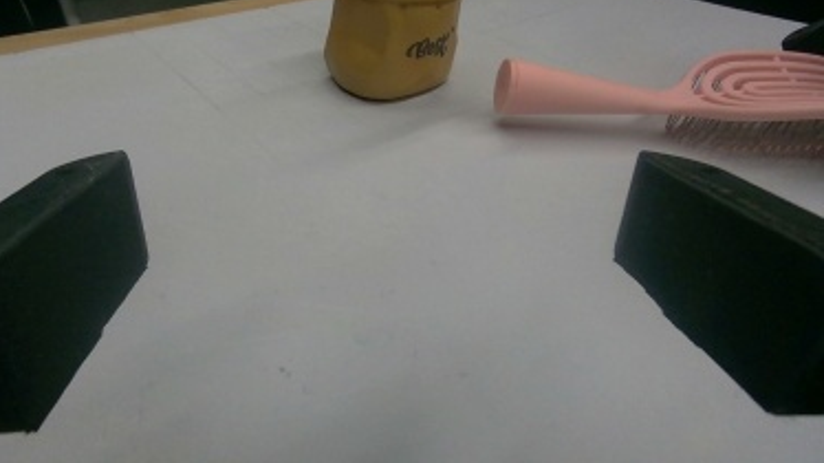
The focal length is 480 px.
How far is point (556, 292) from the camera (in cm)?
18.2
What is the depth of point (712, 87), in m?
0.27
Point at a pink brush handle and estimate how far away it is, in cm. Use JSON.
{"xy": [536, 89], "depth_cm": 25.5}
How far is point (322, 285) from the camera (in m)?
0.18
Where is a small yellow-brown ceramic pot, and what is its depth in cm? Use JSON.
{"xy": [391, 45], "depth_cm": 27.2}
